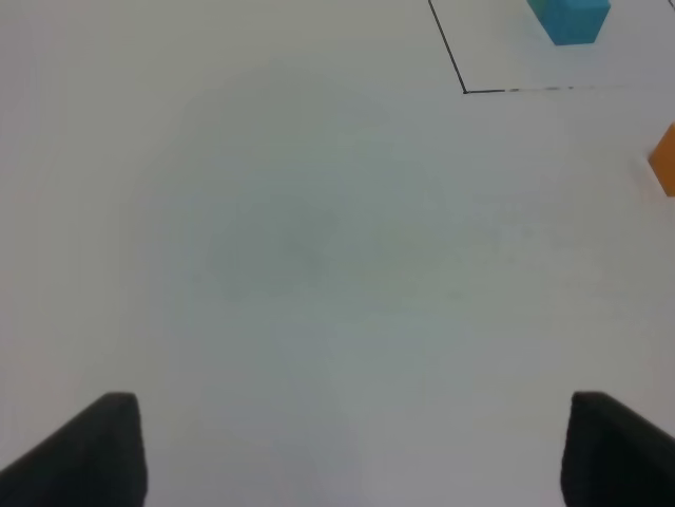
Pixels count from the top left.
Estimate the true distance between the spot at (613, 205) and the spot at (189, 125). Answer in m. Leave out the unit.
0.32

For this image, is the spot at (368, 40) less than 1 m away from the camera? (Y/N)
Y

Estimate, in the real 3D scene, the distance from the spot at (85, 304) to the spot at (126, 87). Answer in m. Leave out the unit.
0.21

From the camera, how far is the spot at (189, 125), in m? Leave out the unit.
0.48

When you look at this photo, can you tell me which of the two, the spot at (299, 261) or the spot at (126, 87), is positioned farther away from the camera that took it?
spot at (126, 87)

Distance from camera to the spot at (613, 205) minus distance to the spot at (85, 304): what is it, in m? Leave out the unit.
0.09

What distance separates the spot at (459, 89) from the camera, in m? Leave out the unit.
0.54

